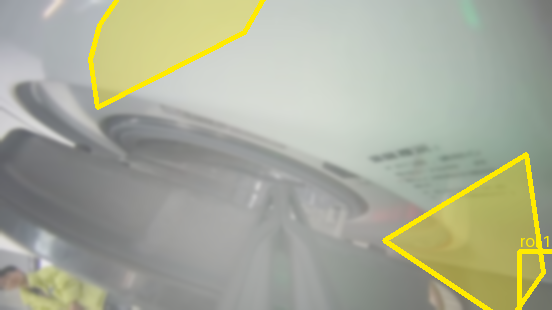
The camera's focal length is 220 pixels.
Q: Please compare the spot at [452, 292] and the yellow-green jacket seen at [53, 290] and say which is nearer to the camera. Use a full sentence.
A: Measured from the camera, the closer of the spot at [452, 292] and the yellow-green jacket seen at [53, 290] is the spot at [452, 292].
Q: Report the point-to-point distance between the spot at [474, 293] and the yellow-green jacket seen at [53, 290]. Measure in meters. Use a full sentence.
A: The distance from the spot at [474, 293] to the yellow-green jacket seen at [53, 290] is 2.08m.
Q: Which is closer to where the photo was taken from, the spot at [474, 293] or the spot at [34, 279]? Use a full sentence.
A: Comparing the spot at [474, 293] with the spot at [34, 279], the nearer to the camera is the spot at [474, 293].
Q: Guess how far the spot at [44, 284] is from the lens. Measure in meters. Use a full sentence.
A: As far as I can tell, the spot at [44, 284] is 1.30m from the camera.
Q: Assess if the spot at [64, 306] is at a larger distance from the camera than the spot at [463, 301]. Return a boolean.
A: true
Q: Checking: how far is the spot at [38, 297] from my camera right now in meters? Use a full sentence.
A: The spot at [38, 297] lies at roughly 1.26m from the camera.
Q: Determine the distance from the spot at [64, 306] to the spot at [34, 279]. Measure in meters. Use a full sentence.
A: distance from the spot at [64, 306] to the spot at [34, 279] is roughly 0.26m
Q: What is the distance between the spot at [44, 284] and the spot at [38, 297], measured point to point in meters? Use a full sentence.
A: The distance separating the spot at [44, 284] and the spot at [38, 297] is roughly 0.08m.
